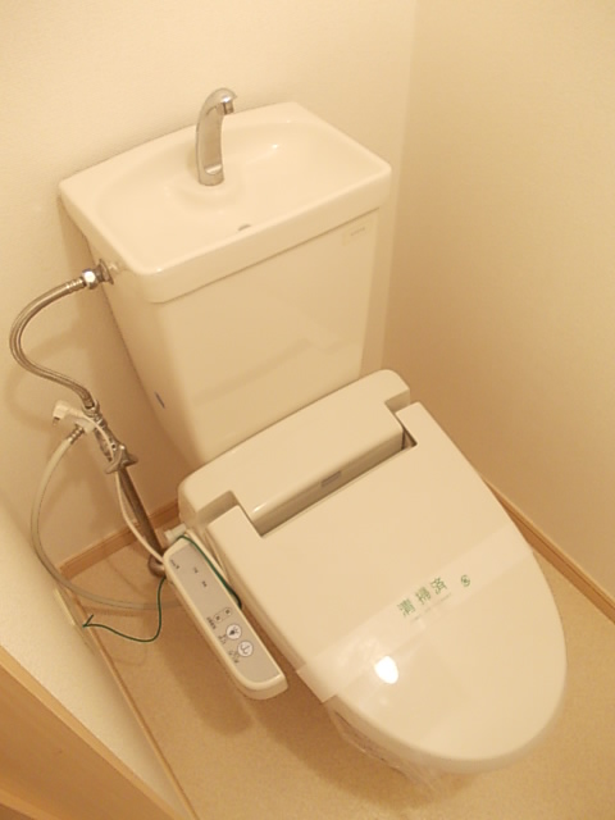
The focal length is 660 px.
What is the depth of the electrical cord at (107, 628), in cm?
104.6
